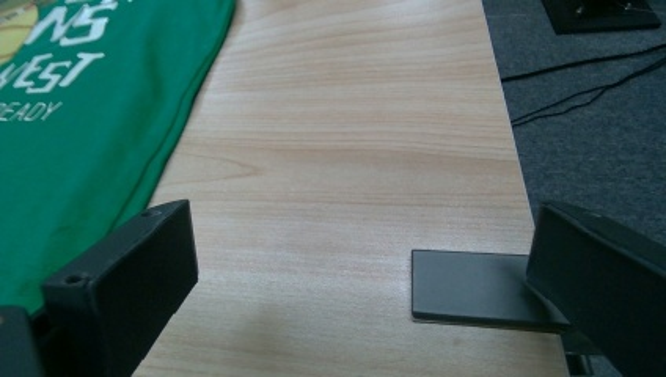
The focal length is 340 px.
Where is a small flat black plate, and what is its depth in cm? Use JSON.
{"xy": [475, 286], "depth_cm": 10.1}
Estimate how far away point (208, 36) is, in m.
0.204
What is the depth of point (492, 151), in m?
0.129
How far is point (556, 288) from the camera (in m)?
0.078
